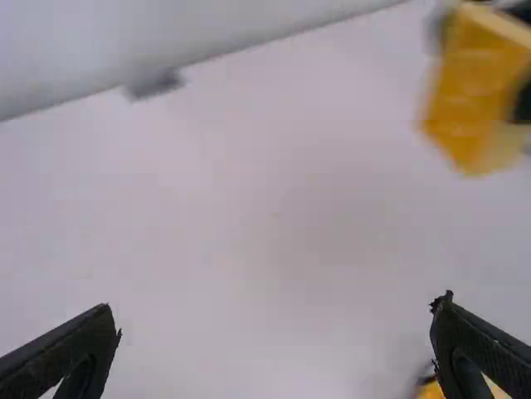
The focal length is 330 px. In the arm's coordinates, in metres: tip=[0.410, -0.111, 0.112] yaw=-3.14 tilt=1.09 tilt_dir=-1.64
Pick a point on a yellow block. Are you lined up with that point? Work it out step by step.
Yellow block: pixel (484, 68)
Where the gripper would land, going straight down: (244, 385)
Gap right in the image ≈ 0.070 m
Gap up in the image ≈ 0.078 m
Image right, in the arm's axes = (cos(yaw), sin(yaw)) = (cos(-3.14), sin(-3.14)) = (-1.000, -0.002)
Image up, in the arm's axes = (-sin(yaw), cos(yaw)) = (0.002, -1.000)
Move = gap right × image right + gap up × image up = 0.070 × (-1.000, -0.002) + 0.078 × (0.002, -1.000) = (-0.070, -0.078) m
New position = tip + move = (0.410, -0.111) + (-0.070, -0.078) = (0.340, -0.189) m
Distance to move = √((-0.070)² + (-0.078)²) = 0.105 m
Lined up (within 0.02 m)? 0.105 ≥ 0.02, so no
